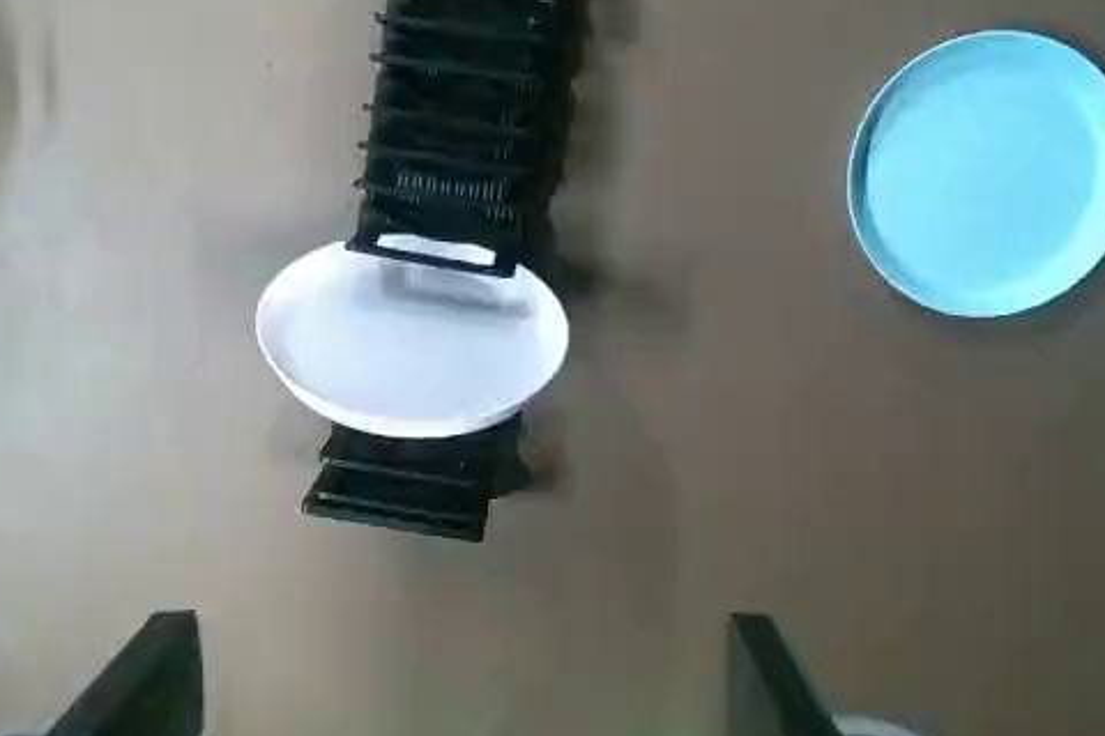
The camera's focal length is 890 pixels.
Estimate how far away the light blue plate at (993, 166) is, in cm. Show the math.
True size ≈ 18.5 cm
Edges: (886, 278), (1096, 69)
Size in the image = √((1096 − 886)² + (278 − 69)²) = 296 px
Depth = focal length × true size / size in the image = 890 × 18.5 / 296 = 55.6 cm
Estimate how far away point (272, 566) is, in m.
0.671
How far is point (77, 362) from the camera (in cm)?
65.2
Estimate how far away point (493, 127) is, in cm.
56.4
